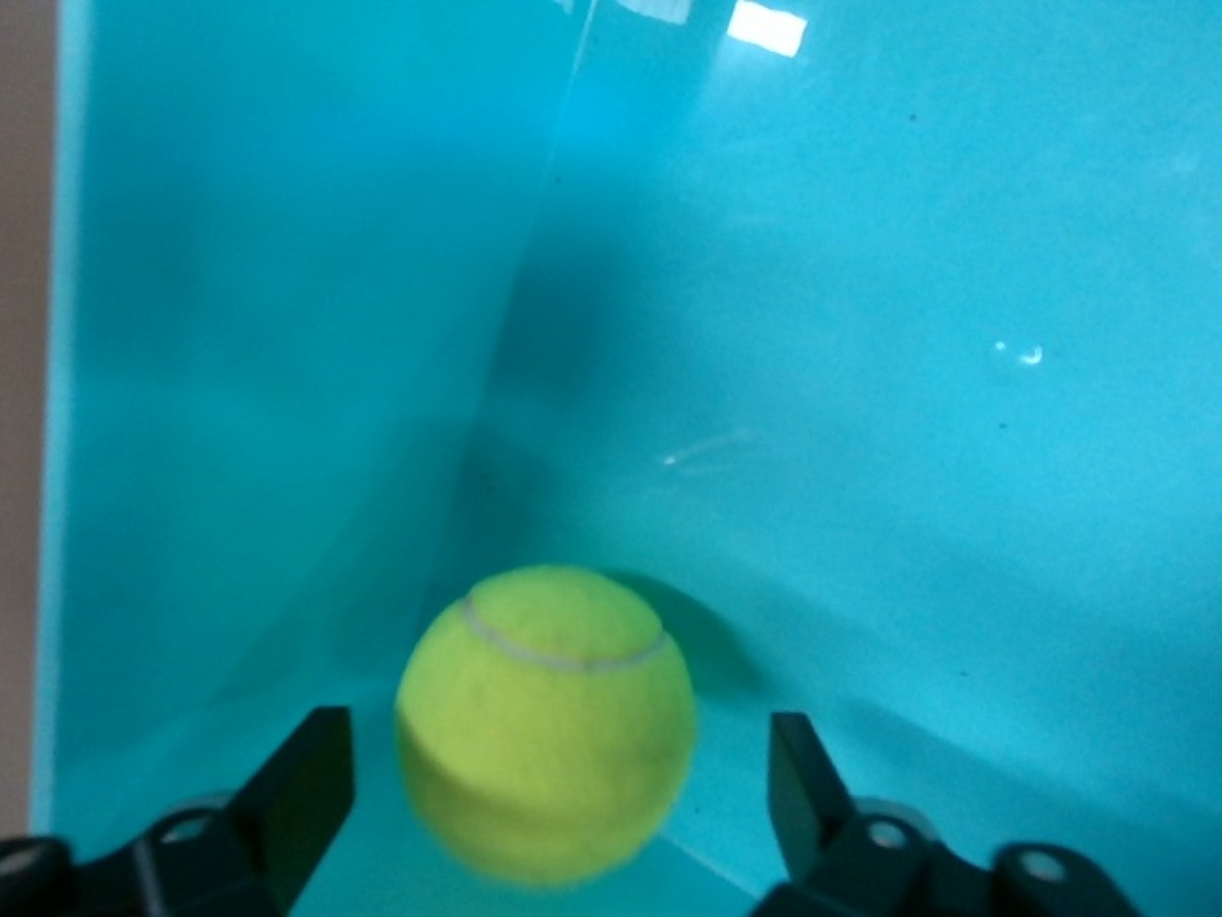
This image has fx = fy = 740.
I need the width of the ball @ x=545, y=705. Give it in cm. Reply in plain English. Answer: A gripper closing on the ball @ x=545, y=705 needs an opening of about 6.3 centimeters.
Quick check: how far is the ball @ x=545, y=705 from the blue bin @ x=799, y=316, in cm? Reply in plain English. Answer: From the ball @ x=545, y=705 to the blue bin @ x=799, y=316 it is 9.6 centimeters.
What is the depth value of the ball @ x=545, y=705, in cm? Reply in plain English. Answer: The camera sees the ball @ x=545, y=705 at a depth of 14.5 centimeters.
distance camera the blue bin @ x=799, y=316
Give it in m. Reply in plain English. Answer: The z-distance from the camera to the blue bin @ x=799, y=316 is 0.159 meters.
